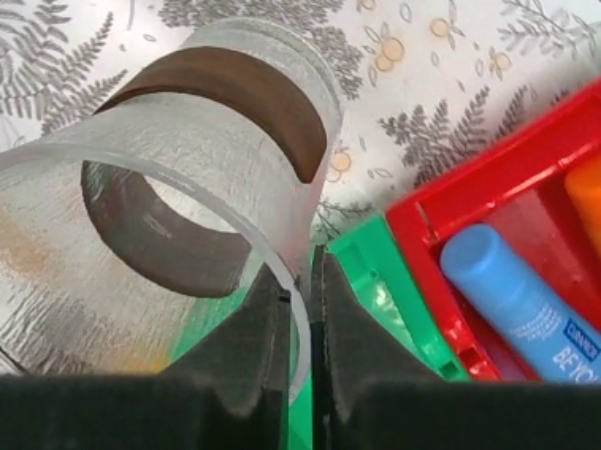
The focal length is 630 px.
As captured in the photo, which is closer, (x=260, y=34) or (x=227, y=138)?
(x=227, y=138)

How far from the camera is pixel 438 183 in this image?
278mm

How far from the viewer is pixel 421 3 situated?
0.937 feet

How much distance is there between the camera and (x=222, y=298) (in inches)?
7.33

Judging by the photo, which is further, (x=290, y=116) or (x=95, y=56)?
(x=95, y=56)

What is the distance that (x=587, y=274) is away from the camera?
1.017 ft

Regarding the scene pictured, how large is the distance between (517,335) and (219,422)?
0.255 m

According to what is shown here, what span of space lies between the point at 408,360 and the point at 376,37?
23.4 centimetres

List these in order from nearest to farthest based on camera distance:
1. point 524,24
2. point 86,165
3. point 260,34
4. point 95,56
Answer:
point 86,165, point 260,34, point 524,24, point 95,56

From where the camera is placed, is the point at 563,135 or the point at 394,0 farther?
the point at 394,0

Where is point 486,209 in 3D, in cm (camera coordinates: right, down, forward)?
(7.9, -0.7, 26.4)

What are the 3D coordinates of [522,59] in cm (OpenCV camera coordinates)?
(10.5, -7.9, 28.8)

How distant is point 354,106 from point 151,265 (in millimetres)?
153

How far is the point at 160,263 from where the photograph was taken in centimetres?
18.6

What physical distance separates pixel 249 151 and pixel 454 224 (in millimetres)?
152

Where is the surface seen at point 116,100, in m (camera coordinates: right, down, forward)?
(-0.044, -0.030, 0.149)

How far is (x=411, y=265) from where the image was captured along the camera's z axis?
265 mm

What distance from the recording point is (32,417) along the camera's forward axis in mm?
34

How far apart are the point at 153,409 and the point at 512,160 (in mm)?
255

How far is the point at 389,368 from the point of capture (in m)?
0.081

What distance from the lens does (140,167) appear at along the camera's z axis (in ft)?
0.385

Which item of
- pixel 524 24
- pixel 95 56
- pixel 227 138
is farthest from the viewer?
pixel 95 56
